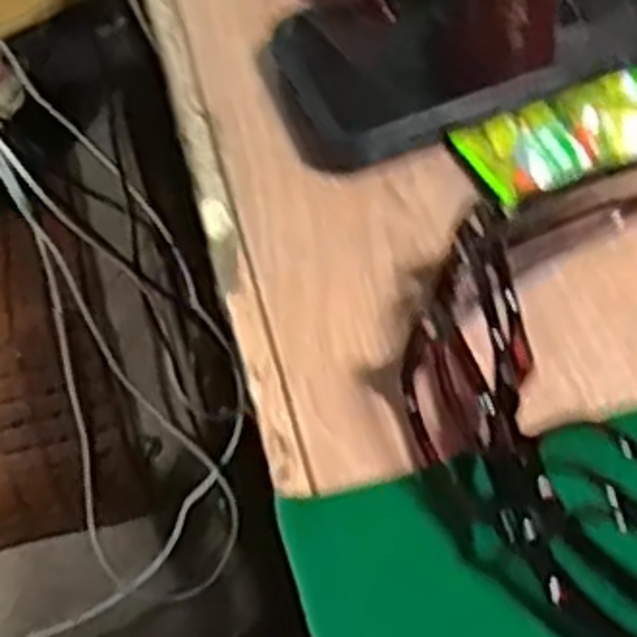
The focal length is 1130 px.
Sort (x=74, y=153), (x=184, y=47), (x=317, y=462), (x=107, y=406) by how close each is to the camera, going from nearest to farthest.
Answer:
(x=317, y=462) → (x=184, y=47) → (x=107, y=406) → (x=74, y=153)

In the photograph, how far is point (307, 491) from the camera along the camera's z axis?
0.344m

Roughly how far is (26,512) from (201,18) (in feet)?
1.640

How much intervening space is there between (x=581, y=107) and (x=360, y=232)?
9.4 centimetres

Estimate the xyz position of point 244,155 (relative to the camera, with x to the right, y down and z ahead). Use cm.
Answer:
(-2.7, -6.0, 41.7)

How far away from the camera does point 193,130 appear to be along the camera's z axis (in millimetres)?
426

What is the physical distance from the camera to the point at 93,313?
0.846 meters

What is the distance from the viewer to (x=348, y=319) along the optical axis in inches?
14.88

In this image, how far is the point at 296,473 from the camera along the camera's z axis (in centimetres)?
34.7

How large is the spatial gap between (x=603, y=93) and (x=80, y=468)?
21.39 inches

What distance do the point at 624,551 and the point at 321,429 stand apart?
0.103 meters

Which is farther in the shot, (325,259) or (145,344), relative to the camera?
(145,344)

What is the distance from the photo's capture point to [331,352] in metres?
0.372

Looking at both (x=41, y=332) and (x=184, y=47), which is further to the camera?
(x=41, y=332)

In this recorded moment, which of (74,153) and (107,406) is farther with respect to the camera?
(74,153)

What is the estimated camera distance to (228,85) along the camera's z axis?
0.438m

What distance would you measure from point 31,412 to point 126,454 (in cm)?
7.6

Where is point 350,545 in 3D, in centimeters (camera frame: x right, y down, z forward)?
(0.9, 6.6, 32.7)

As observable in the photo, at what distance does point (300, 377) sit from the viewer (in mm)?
368

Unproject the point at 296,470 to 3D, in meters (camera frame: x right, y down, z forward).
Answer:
(-0.007, 0.047, 0.348)

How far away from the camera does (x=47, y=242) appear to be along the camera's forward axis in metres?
0.853

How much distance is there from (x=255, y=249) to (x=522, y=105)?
0.361ft

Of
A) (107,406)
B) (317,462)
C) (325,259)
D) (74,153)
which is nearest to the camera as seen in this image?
(317,462)
